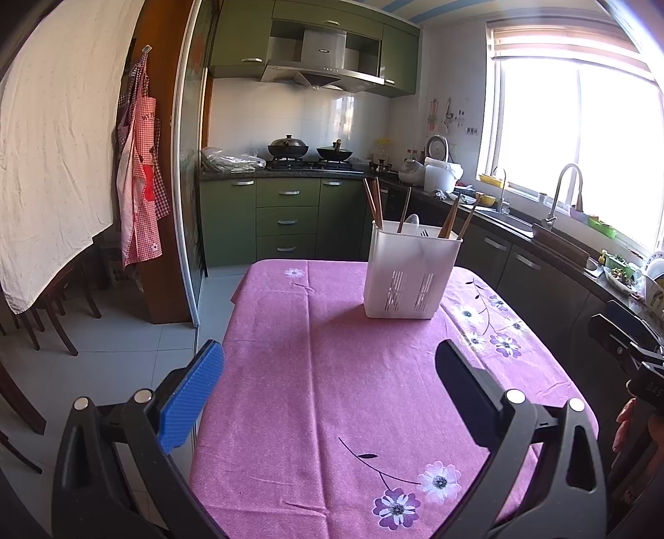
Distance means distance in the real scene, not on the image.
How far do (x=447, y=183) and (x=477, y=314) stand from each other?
1185mm

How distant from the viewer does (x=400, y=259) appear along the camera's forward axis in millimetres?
372

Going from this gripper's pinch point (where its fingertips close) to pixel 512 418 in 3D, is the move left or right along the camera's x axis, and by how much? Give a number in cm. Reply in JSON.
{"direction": "right", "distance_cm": 5.6}

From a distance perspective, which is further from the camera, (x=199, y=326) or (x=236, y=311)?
(x=199, y=326)

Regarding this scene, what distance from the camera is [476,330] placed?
411 millimetres

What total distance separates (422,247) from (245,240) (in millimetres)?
1643

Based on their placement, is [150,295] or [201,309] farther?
[201,309]

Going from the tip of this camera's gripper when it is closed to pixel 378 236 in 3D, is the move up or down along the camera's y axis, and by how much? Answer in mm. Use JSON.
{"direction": "up", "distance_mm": 86}

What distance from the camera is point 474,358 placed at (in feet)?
1.133

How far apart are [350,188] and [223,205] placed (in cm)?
94.2

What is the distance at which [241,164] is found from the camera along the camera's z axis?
5.259 feet

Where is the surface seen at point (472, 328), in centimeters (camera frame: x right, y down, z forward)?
(26.9, 10.5, 41.7)

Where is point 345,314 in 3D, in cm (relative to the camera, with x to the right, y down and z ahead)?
(2.8, 7.3, 43.5)

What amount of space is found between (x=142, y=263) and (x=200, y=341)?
0.526 m

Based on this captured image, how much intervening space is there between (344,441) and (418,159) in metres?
2.196

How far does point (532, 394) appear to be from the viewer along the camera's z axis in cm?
26.7

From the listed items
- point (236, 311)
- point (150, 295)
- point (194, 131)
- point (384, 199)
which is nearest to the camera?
point (236, 311)

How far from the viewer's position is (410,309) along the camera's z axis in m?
0.422

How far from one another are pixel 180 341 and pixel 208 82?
1907 millimetres

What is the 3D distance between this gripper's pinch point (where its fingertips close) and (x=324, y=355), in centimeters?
23.0

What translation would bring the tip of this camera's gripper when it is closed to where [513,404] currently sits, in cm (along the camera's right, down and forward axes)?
(5.9, 0.8, -7.3)

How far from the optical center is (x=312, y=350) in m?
0.353

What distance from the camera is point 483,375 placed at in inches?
2.96

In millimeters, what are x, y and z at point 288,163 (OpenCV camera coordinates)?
(-319, -850, 1866)

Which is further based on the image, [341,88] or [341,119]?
[341,119]

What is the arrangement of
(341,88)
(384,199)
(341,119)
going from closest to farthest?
(384,199), (341,88), (341,119)

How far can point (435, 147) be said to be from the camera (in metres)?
1.621
